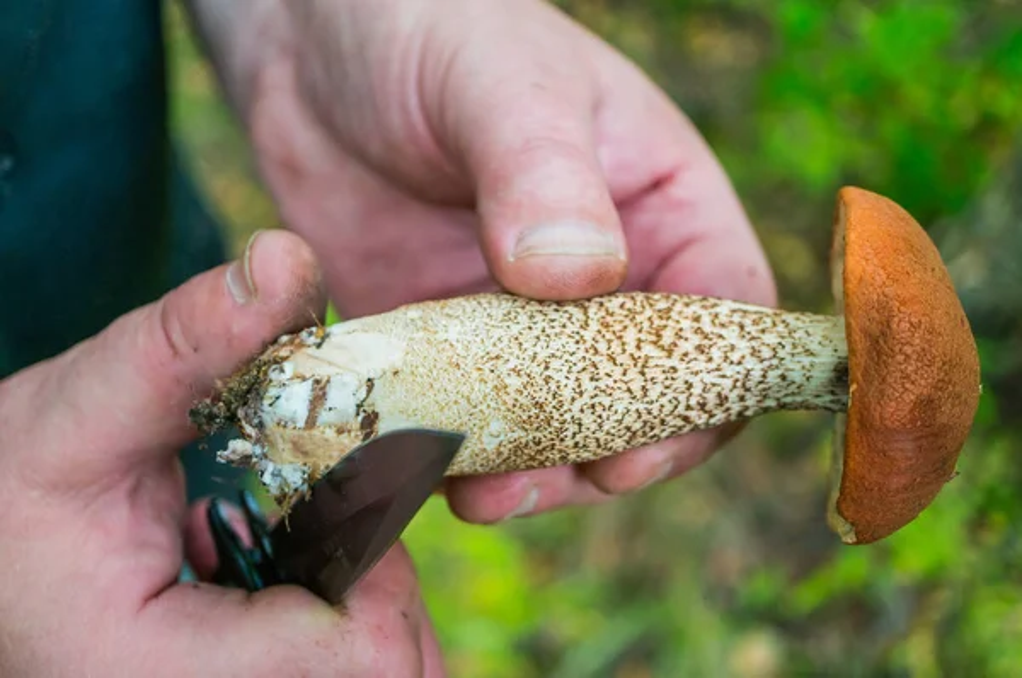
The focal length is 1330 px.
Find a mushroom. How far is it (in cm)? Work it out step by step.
Position in the image: (643, 379)
Opposite edges: (193, 413), (976, 358)
Apparent size = √((976 - 193)² + (413 - 358)²) = 785 px
Physical size ≈ 13.2 cm
Depth = focal length × physical size / apparent size = 1330 × 13.2 / 785 = 22.4 cm
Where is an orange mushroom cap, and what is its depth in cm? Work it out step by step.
Position in the image: (896, 368)
Opposite edges: (886, 198), (896, 528)
Apparent size = √((896 - 886)² + (528 - 198)²) = 330 px
Physical size ≈ 5.0 cm
Depth = focal length × physical size / apparent size = 1330 × 5.0 / 330 = 20.2 cm
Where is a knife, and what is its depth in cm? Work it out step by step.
Position in the image: (336, 518)
Opposite edges: (220, 583), (462, 440)
Apparent size = √((462 - 220)² + (583 - 440)²) = 281 px
Physical size ≈ 4.4 cm
Depth = focal length × physical size / apparent size = 1330 × 4.4 / 281 = 20.8 cm
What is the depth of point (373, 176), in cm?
28.8
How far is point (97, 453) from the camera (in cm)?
21.6
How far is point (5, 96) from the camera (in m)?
0.25
